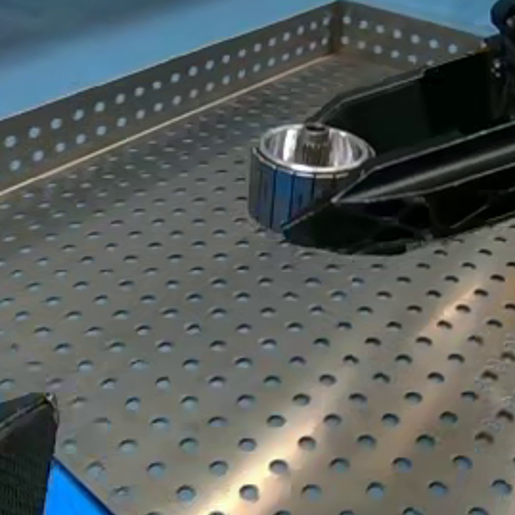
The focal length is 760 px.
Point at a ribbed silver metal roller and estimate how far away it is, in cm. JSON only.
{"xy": [299, 161], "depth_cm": 19.8}
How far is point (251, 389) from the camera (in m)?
0.304
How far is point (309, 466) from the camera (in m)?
0.273
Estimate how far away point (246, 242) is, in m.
0.386
